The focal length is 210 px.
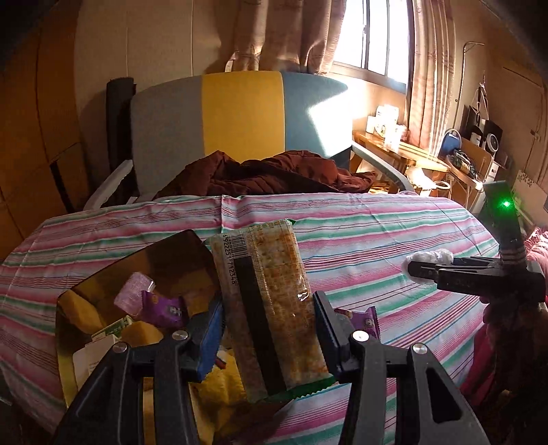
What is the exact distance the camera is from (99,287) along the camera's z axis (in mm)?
251

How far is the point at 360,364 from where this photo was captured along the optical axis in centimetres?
6.0

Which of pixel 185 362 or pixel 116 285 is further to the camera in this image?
pixel 116 285

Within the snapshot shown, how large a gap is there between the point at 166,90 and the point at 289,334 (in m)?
1.09

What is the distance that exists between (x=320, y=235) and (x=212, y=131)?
74.8cm

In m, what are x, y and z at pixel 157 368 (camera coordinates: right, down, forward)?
(-0.038, 0.044, 0.054)

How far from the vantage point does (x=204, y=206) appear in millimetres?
460

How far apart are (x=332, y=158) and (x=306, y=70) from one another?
531 mm

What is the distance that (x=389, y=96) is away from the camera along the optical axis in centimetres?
107.9

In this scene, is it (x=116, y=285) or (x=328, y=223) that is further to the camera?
(x=328, y=223)

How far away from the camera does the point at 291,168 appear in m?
0.61

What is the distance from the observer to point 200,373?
0.204 ft

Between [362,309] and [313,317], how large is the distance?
0.711 ft

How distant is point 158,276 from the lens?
30.6 centimetres

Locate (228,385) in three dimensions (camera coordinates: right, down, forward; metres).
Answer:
(-0.037, 0.131, 0.153)

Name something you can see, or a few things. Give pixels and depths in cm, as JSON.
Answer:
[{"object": "long cracker packet", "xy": [267, 301], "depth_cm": 10.3}, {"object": "wooden desk", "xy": [404, 151], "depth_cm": 97.3}, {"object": "purple snack packet", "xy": [363, 318], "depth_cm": 22.8}, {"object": "brown jacket", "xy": [267, 175], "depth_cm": 59.6}]

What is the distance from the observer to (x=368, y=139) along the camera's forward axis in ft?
3.58

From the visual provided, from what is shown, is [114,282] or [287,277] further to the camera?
[114,282]
